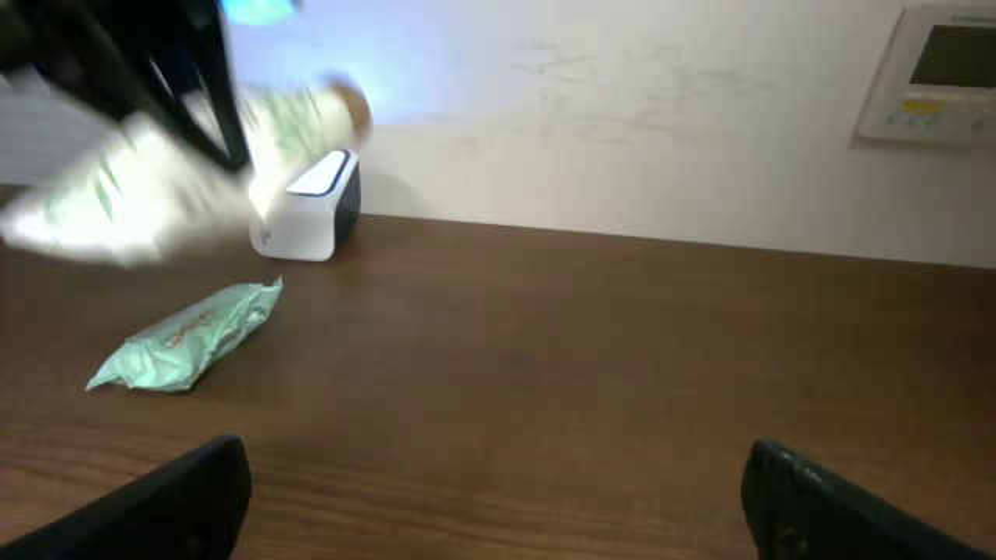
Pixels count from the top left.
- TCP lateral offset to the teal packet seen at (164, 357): Left by 21.5 centimeters.
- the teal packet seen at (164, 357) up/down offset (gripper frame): Down by 11.0 centimeters.
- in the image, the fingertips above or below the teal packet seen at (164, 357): Below.
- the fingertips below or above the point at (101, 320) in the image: Below.
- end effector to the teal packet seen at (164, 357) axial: 20.1 centimeters.
